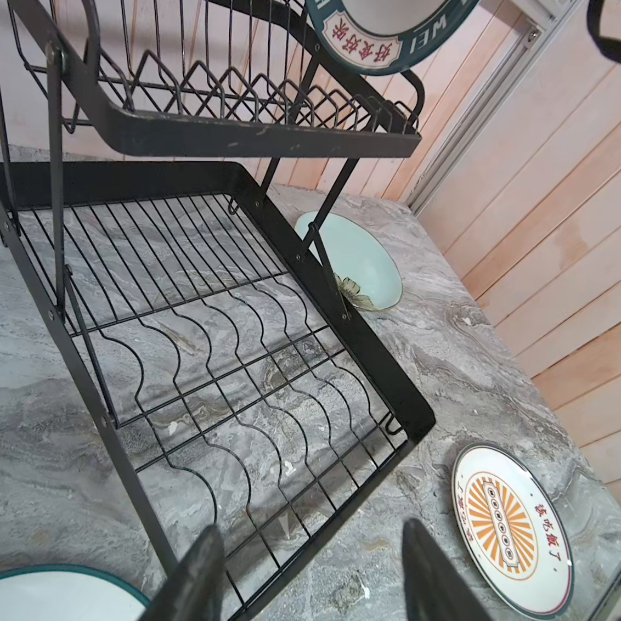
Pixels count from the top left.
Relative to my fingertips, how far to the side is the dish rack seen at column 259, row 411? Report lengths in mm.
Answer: left: 52
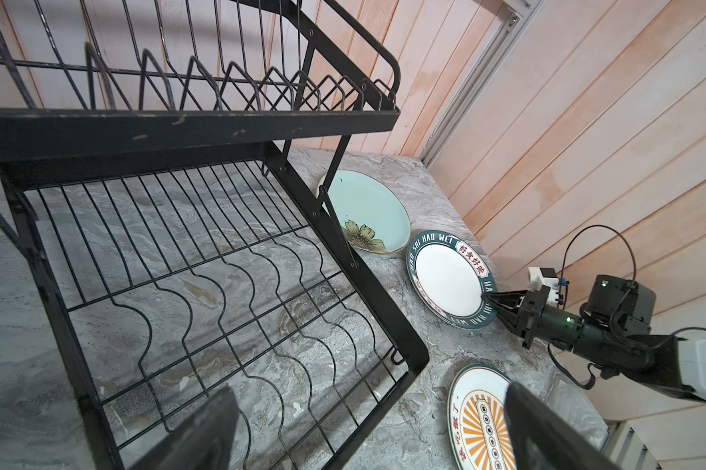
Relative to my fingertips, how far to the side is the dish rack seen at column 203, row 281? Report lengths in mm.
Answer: left: 202
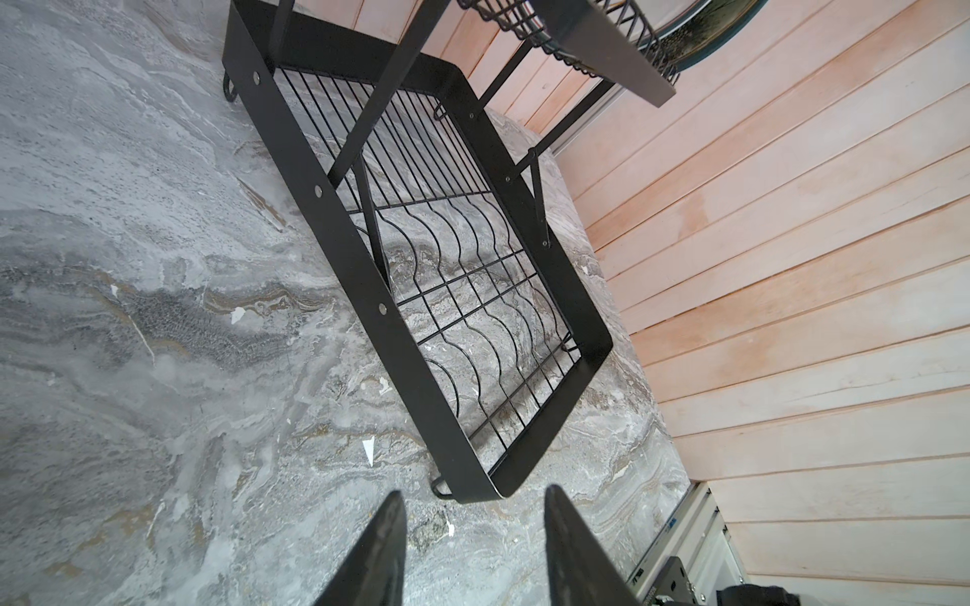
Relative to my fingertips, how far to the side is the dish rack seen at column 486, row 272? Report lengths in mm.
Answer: right: 19
